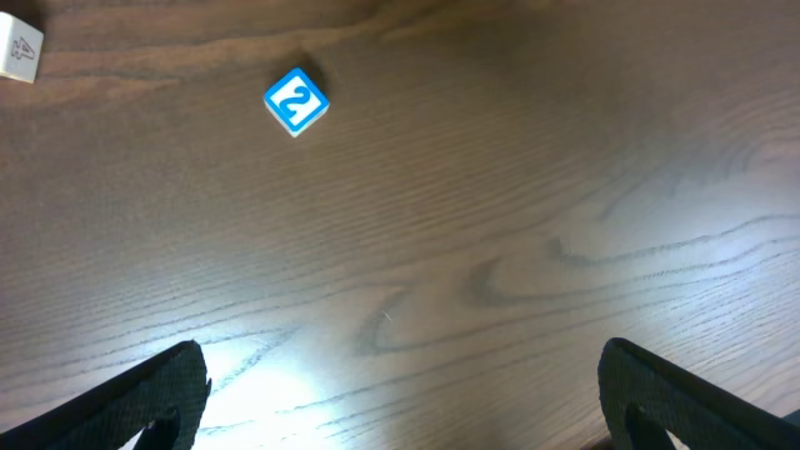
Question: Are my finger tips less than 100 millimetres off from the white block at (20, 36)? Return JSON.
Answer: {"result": false}

